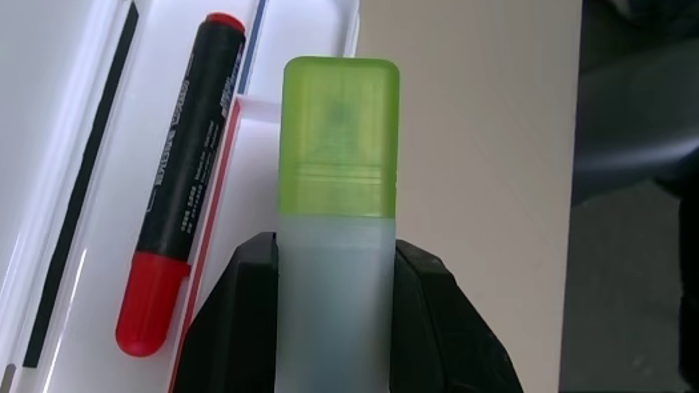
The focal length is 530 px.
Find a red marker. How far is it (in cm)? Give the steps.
Pixel: (176, 227)
Edges: (138, 356), (223, 13)
Size in the image = sqrt((223 - 138)^2 + (356 - 13)^2) = 353 px
Real size: about 12.2 cm
Distance from the camera = focal length * real size / size in the image = 530 * 12.2 / 353 = 18.3 cm
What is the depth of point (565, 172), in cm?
19.9
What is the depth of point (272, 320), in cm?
8.8
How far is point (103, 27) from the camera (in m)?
0.19
